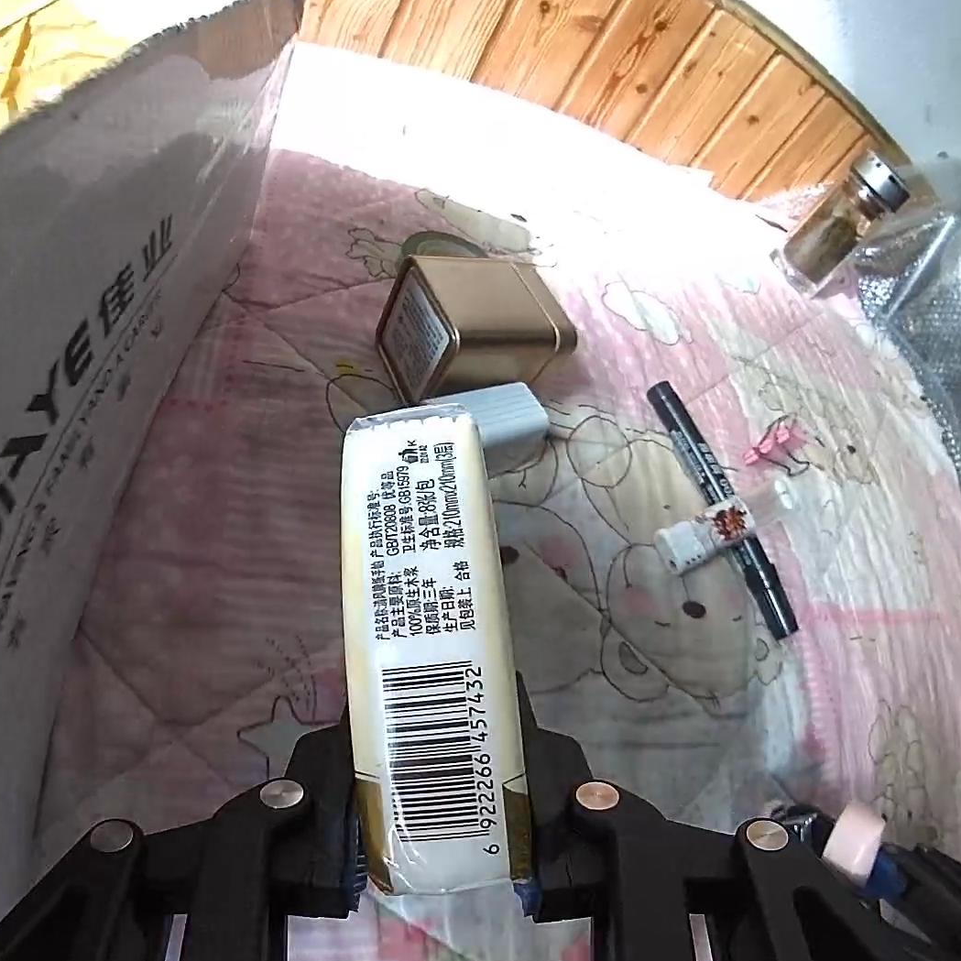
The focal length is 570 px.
To put the gold tin seen at (473, 322) at the tissue pack, which way in the frame must it move? Choose up or down.
A) up
B) down
B)
From what you can see on screen, is the tissue pack up or down from the small grey box seen at (510, 416)?
A) down
B) up
A)
Looking at the small grey box seen at (510, 416), would the tissue pack have to come closer to the camera or go farther from it to end up there?
A) farther
B) closer
A)
